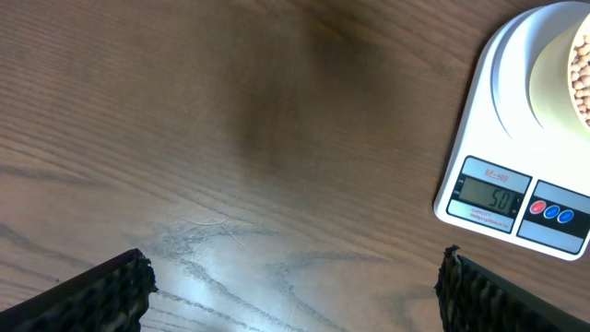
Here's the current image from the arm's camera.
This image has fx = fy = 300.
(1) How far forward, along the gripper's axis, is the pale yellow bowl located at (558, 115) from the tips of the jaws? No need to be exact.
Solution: 15 centimetres
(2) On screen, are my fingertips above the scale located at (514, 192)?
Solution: no
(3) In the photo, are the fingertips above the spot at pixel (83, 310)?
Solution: yes
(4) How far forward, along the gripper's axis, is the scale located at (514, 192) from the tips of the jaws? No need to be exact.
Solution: 16 centimetres
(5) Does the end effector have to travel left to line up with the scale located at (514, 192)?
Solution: no
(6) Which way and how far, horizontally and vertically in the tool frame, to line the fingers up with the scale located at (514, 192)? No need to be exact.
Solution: 20 centimetres right, then 7 centimetres down
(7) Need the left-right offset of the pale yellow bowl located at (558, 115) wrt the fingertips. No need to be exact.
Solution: 20 centimetres right
